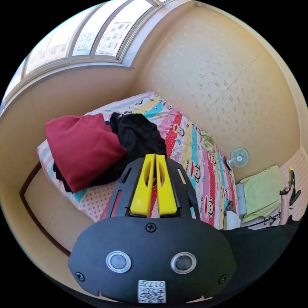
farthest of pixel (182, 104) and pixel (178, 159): Pixel (182, 104).
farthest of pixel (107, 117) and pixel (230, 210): Pixel (230, 210).
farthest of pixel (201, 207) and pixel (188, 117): Pixel (188, 117).
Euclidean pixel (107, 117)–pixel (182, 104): 131.7 cm.
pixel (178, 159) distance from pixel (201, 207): 49.1 cm.
